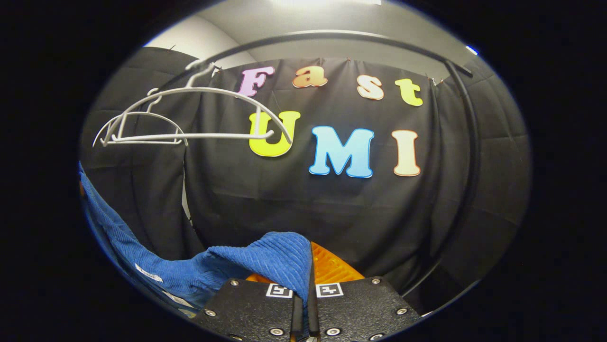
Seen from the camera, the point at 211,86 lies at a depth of 876 millimeters.
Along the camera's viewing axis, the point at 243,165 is 799 millimeters out.
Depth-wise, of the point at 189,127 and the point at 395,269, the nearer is the point at 395,269.
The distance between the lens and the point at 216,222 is 802 millimeters.
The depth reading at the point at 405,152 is 690 millimeters.
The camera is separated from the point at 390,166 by 707 millimeters.
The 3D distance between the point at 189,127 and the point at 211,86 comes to 469 millimeters.
